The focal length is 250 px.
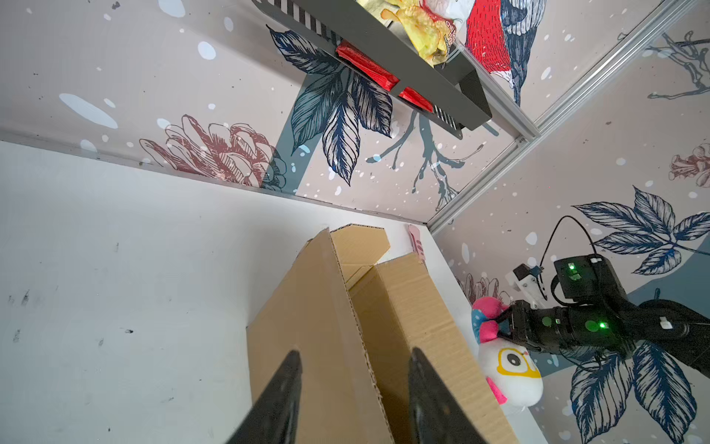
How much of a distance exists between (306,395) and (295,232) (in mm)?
342

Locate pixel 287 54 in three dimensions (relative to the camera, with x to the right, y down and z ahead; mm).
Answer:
(-111, -254, 420)

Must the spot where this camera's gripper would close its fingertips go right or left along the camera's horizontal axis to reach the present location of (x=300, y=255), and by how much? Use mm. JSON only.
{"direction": "left", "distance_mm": 56}

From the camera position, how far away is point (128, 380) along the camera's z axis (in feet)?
0.876

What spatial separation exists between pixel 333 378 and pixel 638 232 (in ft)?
2.445

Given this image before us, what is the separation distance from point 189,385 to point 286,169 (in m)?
0.410

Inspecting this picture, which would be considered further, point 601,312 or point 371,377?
point 601,312

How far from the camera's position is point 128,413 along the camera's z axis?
253mm

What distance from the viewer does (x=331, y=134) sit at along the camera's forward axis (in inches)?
22.12

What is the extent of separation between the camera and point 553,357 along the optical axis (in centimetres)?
64.5

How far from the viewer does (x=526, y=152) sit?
0.754 meters

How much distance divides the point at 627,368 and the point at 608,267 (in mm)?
350

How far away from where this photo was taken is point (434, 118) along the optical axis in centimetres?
40.7

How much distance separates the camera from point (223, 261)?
40.6 centimetres

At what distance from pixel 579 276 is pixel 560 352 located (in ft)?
0.457

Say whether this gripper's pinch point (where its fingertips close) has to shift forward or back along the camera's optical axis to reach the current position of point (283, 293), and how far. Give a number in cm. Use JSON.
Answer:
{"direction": "forward", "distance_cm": 19.4}

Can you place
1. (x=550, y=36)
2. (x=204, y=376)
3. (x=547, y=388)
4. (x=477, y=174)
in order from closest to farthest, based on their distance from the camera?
1. (x=204, y=376)
2. (x=550, y=36)
3. (x=547, y=388)
4. (x=477, y=174)

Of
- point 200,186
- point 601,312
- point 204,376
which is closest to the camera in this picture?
point 204,376

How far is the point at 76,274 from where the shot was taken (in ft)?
0.968

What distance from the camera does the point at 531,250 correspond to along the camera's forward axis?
712 mm

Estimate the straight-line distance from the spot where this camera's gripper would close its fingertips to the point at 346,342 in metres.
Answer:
0.109

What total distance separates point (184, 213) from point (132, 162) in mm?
132

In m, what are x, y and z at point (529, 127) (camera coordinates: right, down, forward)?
(0.470, -0.222, 0.666)

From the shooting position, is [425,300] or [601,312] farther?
[601,312]

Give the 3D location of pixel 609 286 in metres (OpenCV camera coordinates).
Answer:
(0.389, 0.099, 0.378)

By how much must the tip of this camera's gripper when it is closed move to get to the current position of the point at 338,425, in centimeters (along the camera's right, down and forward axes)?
(-1.1, 9.6, 9.3)

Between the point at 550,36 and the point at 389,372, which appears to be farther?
the point at 550,36
